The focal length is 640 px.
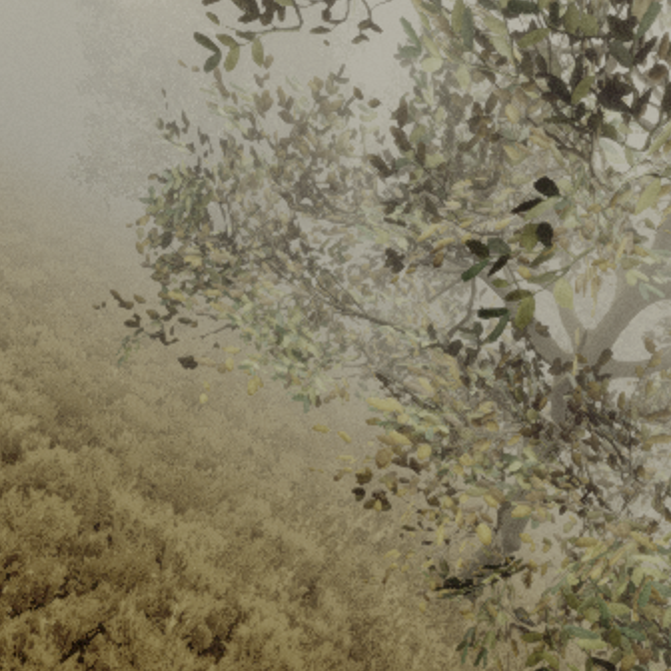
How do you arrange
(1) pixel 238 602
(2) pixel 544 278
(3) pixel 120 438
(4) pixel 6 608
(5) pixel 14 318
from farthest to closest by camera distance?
(5) pixel 14 318 > (3) pixel 120 438 > (1) pixel 238 602 > (4) pixel 6 608 > (2) pixel 544 278

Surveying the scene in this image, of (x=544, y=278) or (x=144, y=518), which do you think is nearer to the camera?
(x=544, y=278)

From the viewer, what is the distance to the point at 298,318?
812 cm

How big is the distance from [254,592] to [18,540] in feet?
7.95

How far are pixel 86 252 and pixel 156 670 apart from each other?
1949 cm

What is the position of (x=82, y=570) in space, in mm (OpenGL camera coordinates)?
(-2501, -2338, -6047)

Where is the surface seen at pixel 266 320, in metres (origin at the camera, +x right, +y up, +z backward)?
(-0.82, 0.12, -7.76)

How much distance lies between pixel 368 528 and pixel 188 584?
449cm

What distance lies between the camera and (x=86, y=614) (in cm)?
508

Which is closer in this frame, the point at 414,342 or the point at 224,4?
the point at 414,342

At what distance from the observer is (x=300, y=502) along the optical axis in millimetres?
9158

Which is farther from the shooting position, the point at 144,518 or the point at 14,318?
the point at 14,318

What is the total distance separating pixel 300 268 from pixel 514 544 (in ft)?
16.8

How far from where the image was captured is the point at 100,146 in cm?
3318

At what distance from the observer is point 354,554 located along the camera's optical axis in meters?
8.25

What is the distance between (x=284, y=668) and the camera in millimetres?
5632

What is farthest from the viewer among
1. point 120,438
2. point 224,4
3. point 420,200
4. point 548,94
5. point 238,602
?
point 224,4

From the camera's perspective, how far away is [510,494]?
17.9 ft

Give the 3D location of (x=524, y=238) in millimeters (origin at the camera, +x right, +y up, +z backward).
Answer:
(1021, 491, -3578)

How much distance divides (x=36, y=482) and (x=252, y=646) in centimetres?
314

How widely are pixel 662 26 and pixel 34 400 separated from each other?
31.7ft
